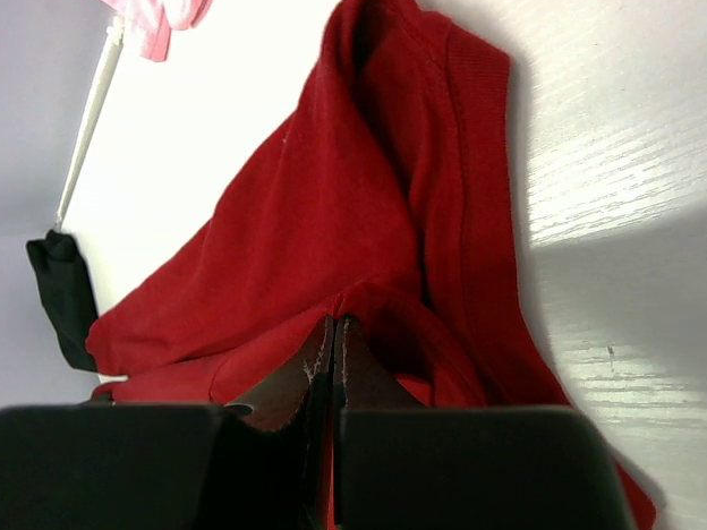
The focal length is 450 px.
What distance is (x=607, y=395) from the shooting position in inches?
5.30

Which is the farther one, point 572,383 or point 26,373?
point 26,373

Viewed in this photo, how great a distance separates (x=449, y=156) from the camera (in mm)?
149

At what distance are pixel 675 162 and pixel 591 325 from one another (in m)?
0.05

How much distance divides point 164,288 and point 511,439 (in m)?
0.36

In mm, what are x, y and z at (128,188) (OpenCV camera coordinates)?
(-215, -73, 426)

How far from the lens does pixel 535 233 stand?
0.14 meters

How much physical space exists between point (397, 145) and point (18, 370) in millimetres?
896

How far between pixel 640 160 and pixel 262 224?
170 mm

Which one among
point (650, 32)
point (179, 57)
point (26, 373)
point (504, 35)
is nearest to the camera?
point (650, 32)

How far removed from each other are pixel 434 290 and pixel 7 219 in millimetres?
823

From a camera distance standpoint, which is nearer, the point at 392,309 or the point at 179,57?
the point at 392,309

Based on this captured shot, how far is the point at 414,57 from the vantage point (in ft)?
0.49

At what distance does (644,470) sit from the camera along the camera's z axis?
13.2 cm

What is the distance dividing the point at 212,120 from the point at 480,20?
187 millimetres

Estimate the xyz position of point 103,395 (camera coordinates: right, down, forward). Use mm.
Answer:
(-332, 174, 590)

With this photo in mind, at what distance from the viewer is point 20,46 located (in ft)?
1.21

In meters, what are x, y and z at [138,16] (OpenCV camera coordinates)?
(-0.138, -0.160, 0.287)

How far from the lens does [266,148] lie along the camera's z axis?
0.23 meters

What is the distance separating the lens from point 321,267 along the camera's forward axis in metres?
0.20

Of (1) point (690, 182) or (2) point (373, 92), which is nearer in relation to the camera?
(1) point (690, 182)

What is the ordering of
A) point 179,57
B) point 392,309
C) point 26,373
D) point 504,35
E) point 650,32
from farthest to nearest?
1. point 26,373
2. point 179,57
3. point 392,309
4. point 504,35
5. point 650,32

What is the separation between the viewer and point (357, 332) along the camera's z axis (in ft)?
0.42
